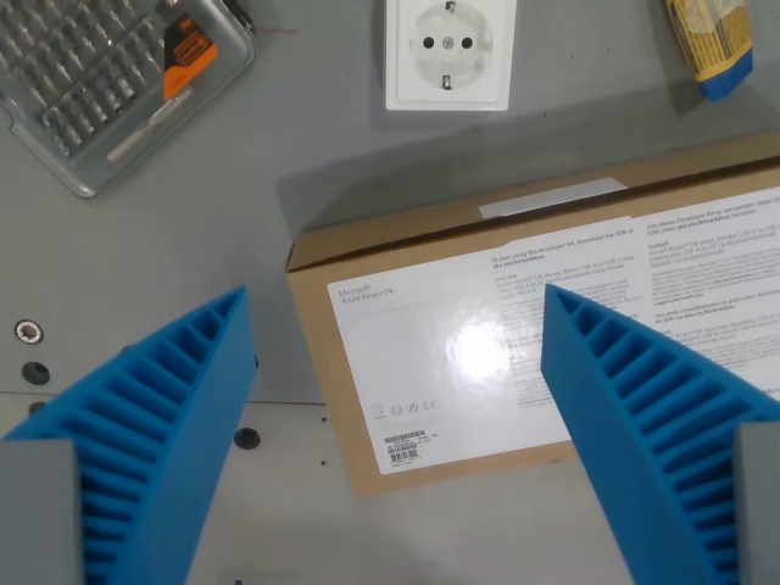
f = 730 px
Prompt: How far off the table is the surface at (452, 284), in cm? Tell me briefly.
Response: It's 6.2 cm up.

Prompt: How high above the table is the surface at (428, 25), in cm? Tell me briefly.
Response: Its height is 3.6 cm.

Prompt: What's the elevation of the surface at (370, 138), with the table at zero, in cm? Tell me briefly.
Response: Its height is 0.0 cm.

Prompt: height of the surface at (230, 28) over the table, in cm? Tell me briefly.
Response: It's 1.9 cm up.

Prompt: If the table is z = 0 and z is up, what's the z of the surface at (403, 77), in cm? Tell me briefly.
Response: It's 4.9 cm up.

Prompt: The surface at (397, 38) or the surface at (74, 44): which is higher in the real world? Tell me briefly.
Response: The surface at (397, 38) is higher.

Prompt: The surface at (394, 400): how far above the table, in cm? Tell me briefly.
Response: Its height is 6.4 cm.

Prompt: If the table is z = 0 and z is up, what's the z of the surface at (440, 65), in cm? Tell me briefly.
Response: It's 3.4 cm up.

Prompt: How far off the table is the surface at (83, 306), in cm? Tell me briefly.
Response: It's 0.0 cm up.

